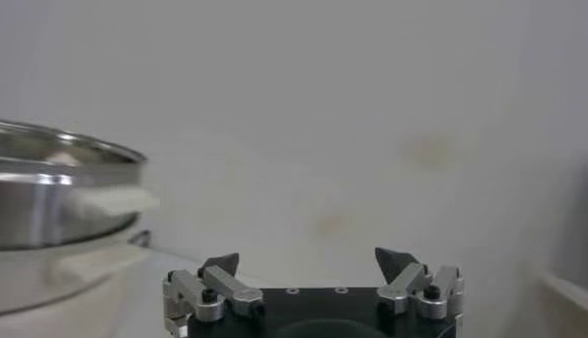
Q: Which is further into the scene, the point at (269, 60) or the steamer at (25, 194)?
A: the point at (269, 60)
Q: How far into the scene is the point at (332, 56), counting from the camera?
A: 0.630m
Q: From where this photo was taken, how far away is the point at (285, 14)?
A: 0.646m
Q: The point at (45, 4) — depth?
A: 0.700m
Q: Distance between the steamer at (25, 194) and the point at (416, 163) please
A: 0.565m
Q: How much distance separates the camera from the point at (548, 112)?
A: 0.594m
Q: If I'm looking through this camera, how far away is the point at (416, 163)?
A: 0.620m
Q: Give me the depth of the point at (507, 337).
A: 0.624m
